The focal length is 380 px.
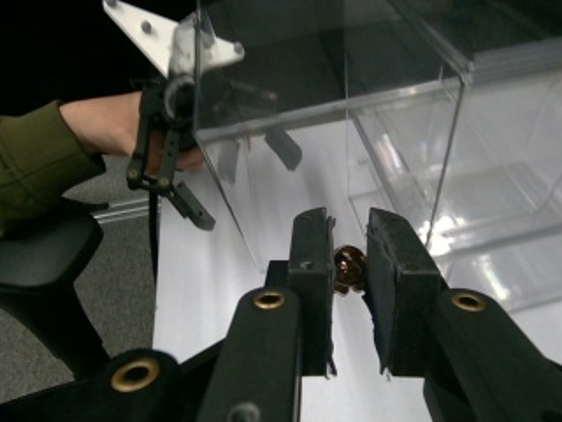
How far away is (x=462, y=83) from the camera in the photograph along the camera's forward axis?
0.124 meters

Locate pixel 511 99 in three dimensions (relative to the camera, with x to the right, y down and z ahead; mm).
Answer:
(85, -41, 135)

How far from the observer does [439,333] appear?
0.066 metres

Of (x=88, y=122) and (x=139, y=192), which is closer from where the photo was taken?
(x=88, y=122)

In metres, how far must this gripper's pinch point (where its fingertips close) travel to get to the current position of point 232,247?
0.265

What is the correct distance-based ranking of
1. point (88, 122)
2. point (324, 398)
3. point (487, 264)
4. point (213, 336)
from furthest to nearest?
point (88, 122)
point (213, 336)
point (324, 398)
point (487, 264)

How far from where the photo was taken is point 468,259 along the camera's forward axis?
0.216m

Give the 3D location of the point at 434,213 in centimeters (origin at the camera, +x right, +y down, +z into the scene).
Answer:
(7.0, 0.1, 16.9)

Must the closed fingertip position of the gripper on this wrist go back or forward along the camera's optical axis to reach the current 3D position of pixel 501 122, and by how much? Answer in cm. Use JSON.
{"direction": "forward", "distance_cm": 3.1}

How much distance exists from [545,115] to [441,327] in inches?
4.92

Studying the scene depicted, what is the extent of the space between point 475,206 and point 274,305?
0.148 metres

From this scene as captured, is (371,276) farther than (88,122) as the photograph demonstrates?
No

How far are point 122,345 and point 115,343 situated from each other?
0.069ft

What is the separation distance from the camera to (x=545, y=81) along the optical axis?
0.431 ft

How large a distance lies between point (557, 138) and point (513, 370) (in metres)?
0.145

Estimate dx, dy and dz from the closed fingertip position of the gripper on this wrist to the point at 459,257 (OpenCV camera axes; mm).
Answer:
(86, 20, 101)

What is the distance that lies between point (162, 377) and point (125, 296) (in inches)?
45.11

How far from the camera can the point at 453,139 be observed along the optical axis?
144 mm

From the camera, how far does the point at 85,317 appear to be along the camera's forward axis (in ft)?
1.629

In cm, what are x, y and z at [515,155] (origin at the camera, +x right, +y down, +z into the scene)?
(10.2, -2.4, 15.8)

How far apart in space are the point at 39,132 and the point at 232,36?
7.59 inches

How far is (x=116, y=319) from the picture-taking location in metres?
1.062

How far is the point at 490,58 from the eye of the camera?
0.125m

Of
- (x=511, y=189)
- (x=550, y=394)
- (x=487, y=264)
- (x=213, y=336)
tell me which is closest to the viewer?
(x=550, y=394)

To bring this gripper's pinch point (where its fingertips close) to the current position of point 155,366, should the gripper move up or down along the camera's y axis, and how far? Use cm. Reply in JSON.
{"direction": "down", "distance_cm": 1.7}

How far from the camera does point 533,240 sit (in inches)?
8.15
